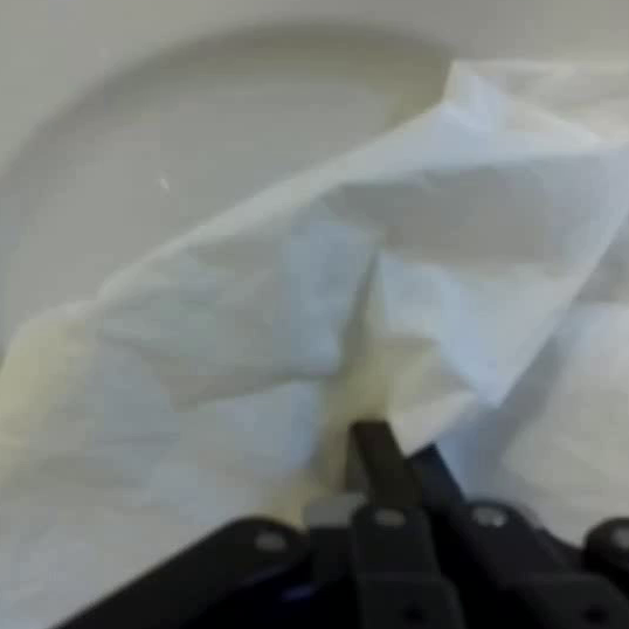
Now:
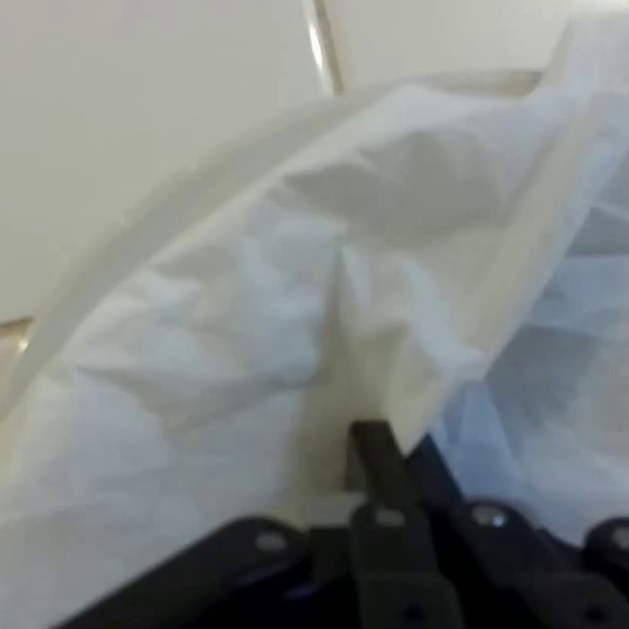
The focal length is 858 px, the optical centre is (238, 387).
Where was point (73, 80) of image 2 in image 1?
out of view
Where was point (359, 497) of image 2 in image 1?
on the gripper
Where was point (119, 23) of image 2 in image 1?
out of view
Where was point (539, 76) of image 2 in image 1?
out of view
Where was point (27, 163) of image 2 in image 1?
out of view
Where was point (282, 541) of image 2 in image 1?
on the gripper
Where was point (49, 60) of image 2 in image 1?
out of view
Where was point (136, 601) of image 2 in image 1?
on the gripper
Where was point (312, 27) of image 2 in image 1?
out of view
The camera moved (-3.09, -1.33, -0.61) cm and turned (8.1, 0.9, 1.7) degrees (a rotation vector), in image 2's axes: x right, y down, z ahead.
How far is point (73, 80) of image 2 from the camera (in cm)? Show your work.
In image 1: out of view, so can't triangulate
Depth ≈ 18.3 cm
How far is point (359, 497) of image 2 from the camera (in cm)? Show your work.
In image 1: it moves with the camera, so can't triangulate
Depth ≈ 14.8 cm
